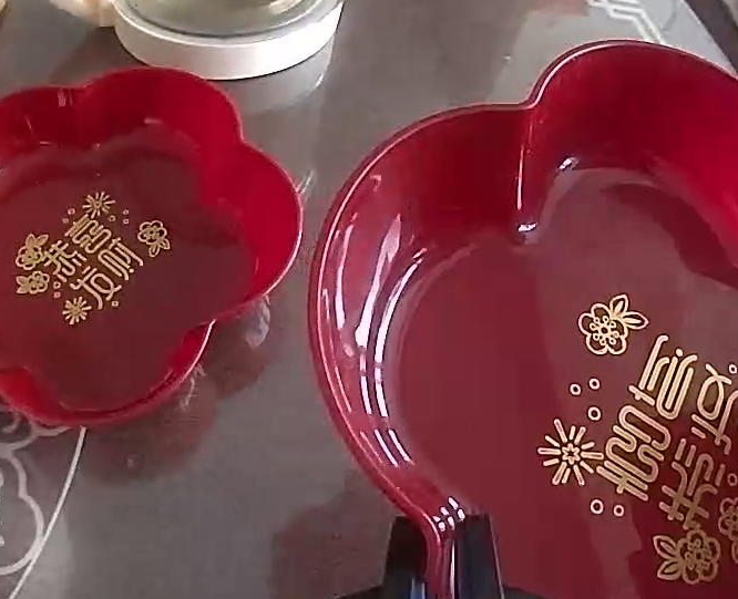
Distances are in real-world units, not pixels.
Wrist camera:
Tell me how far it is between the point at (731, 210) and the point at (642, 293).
roughly 0.042 metres
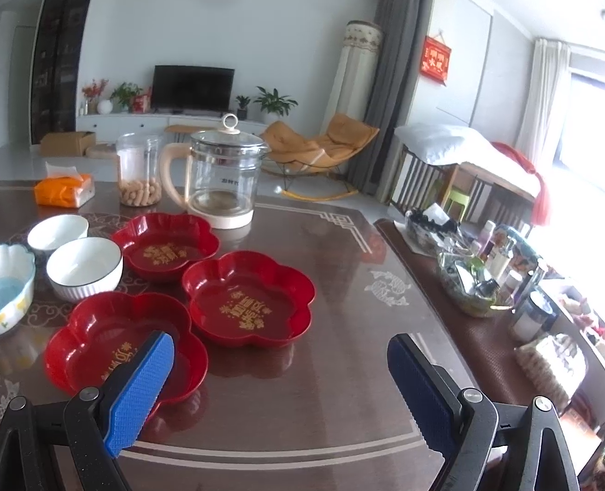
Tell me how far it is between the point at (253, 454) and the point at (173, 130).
roughly 2.809 metres
